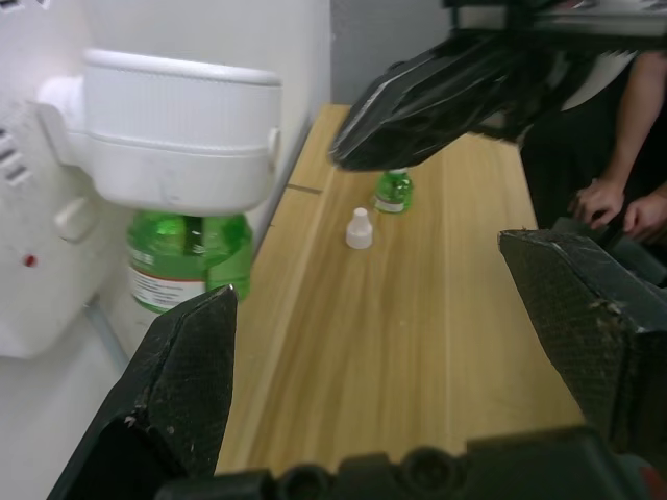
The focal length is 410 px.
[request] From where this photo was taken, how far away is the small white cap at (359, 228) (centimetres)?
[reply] Maybe 41.1 centimetres.
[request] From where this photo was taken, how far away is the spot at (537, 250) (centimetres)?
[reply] Maybe 8.7 centimetres.
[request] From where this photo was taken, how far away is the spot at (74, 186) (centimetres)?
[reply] Maybe 14.0 centimetres.
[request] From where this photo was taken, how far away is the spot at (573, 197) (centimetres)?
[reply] Maybe 93.3 centimetres.
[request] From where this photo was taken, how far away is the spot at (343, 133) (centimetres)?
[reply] Maybe 12.2 centimetres.
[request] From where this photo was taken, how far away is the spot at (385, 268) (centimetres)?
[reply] Maybe 40.4 centimetres.
